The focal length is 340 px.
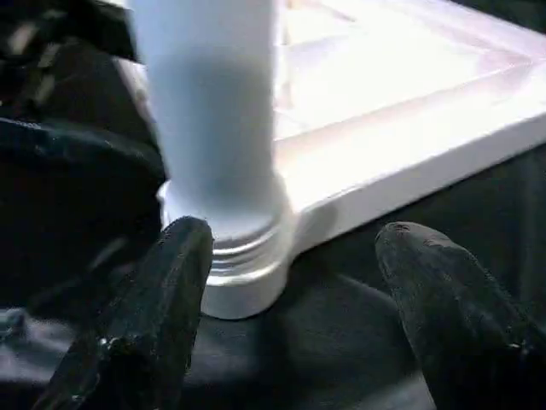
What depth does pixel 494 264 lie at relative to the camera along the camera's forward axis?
201 mm

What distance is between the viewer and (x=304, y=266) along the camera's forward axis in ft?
0.65

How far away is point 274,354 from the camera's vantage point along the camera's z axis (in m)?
0.16

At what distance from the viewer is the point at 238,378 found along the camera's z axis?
157mm

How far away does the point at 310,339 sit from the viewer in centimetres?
16.9

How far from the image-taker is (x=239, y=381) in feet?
0.51

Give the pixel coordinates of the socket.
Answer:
(243, 256)

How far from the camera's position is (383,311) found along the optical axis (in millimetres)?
179
